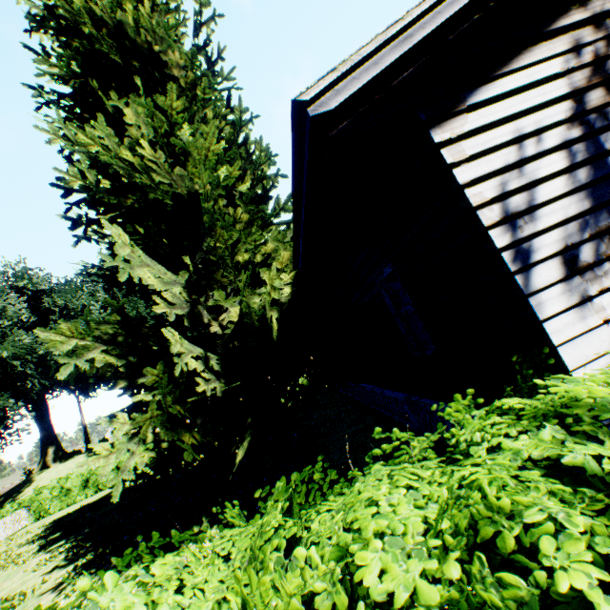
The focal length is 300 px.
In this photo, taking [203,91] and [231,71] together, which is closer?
[203,91]

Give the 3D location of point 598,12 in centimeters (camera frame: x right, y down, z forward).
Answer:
(322, -321, 335)

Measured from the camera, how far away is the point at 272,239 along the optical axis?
25.2 ft

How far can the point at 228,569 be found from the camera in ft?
5.44

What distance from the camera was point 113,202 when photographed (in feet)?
27.1

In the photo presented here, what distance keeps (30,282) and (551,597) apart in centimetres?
5794

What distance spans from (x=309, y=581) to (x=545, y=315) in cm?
274

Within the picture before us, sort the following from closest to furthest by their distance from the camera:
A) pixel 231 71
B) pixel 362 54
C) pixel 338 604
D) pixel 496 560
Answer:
pixel 338 604 → pixel 496 560 → pixel 362 54 → pixel 231 71

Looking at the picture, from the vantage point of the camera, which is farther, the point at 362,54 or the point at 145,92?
the point at 145,92

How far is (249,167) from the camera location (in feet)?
34.9

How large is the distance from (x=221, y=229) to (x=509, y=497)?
5.90 metres

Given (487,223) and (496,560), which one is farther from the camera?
(487,223)

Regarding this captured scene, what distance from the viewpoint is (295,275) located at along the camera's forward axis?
637 cm

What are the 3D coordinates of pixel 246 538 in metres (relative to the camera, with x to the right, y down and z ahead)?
(-0.34, 1.35, 1.75)

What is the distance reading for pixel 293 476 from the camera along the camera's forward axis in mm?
2137

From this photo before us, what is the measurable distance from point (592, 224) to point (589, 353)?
1.21 metres

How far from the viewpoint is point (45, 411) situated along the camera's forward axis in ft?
149

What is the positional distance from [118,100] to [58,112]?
1949mm

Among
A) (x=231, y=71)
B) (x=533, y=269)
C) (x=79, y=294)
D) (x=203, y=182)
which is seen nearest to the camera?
(x=533, y=269)

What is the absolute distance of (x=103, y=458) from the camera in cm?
580

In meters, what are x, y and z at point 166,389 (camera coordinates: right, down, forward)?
(-2.40, 1.46, 5.28)

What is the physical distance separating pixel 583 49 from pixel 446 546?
4.84 metres

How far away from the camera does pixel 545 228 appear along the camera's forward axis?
2.81 metres
